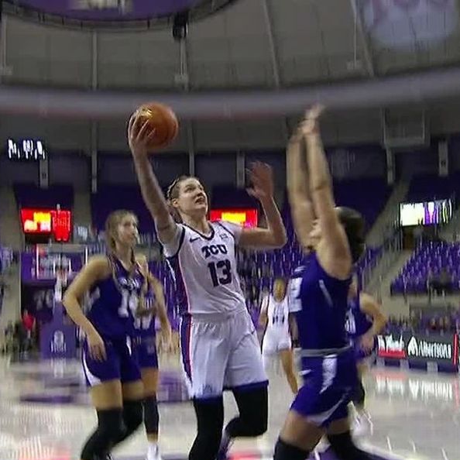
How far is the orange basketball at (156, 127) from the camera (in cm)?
407.0
